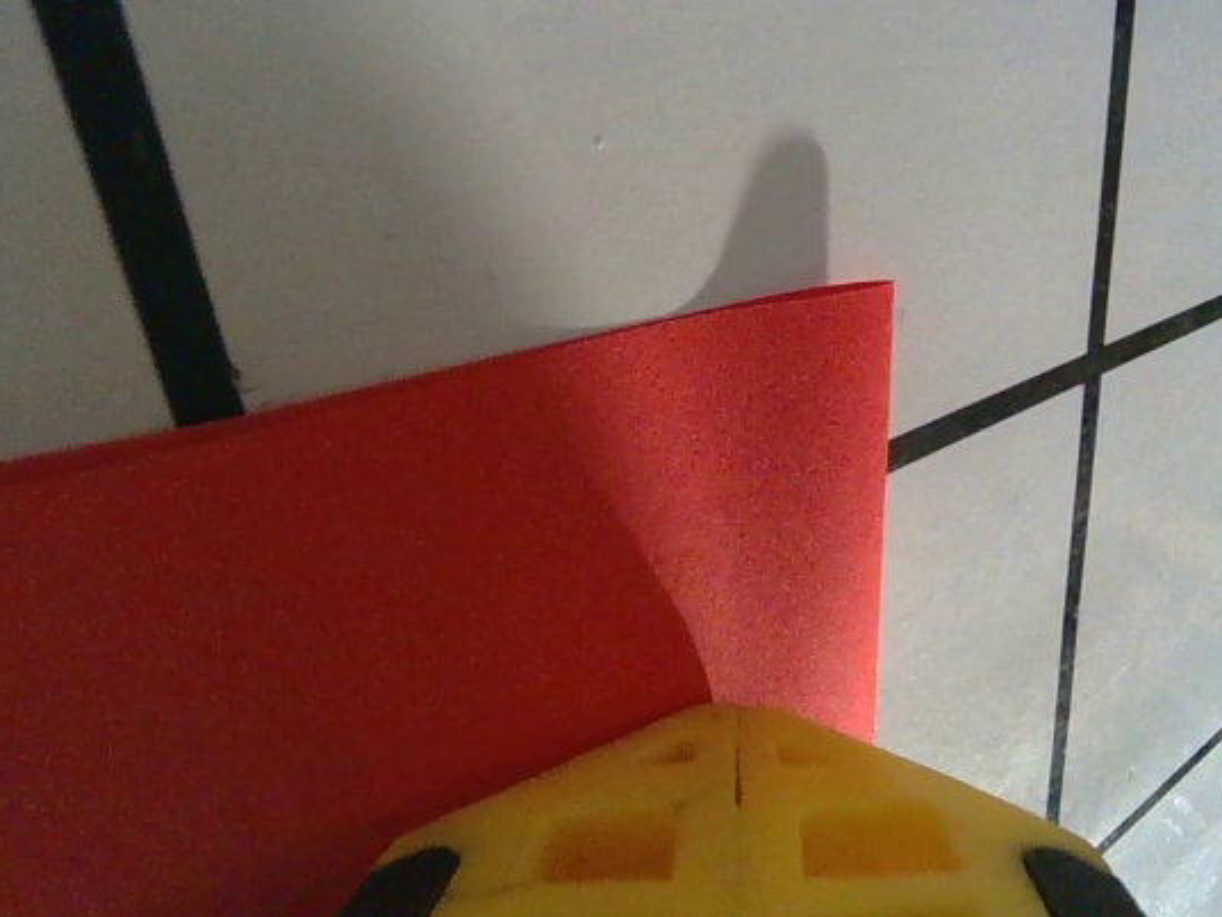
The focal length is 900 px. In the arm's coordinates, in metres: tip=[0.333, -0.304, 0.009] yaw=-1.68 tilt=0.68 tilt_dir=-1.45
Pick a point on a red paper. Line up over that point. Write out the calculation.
Red paper: pixel (290, 633)
Where the gripper would land: (724, 750)
Gap right in the image ≈ -0.038 m
Gap up in the image ≈ 0.029 m
Image right, in the arm's axes = (cos(yaw), sin(yaw)) = (cos(-1.68), sin(-1.68)) = (-0.109, -0.994)
Image up, in the arm's axes = (-sin(yaw), cos(yaw)) = (0.994, -0.109)
Move = gap right × image right + gap up × image up = -0.038 × (-0.109, -0.994) + 0.029 × (0.994, -0.109) = (0.033, 0.035) m
Target = tip + move = (0.333, -0.304) + (0.033, 0.035) = (0.366, -0.269) m
Length of the move = √(0.033² + 0.035²) = 0.048 m
Lined up already (within 0.02 m)? 0.048 ≥ 0.02, so no
